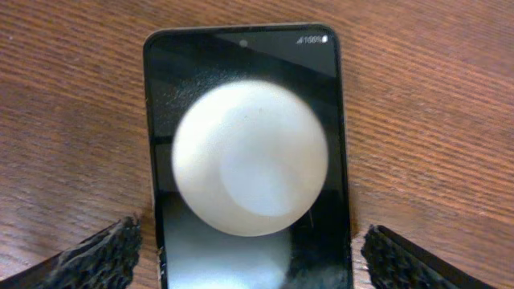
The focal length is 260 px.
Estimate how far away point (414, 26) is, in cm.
10.9
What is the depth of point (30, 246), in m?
0.100
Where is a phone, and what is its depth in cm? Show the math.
Position in the image: (245, 79)
Endpoints: (152, 164), (345, 153)
Size in pixels = sqrt((345 - 152)**2 + (164 - 153)**2) = 193 px
Actual size ~ 7.3 cm
Depth = focal length * actual size / size in pixels = 260 * 7.3 / 193 = 9.8 cm
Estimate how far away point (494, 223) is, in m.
0.111
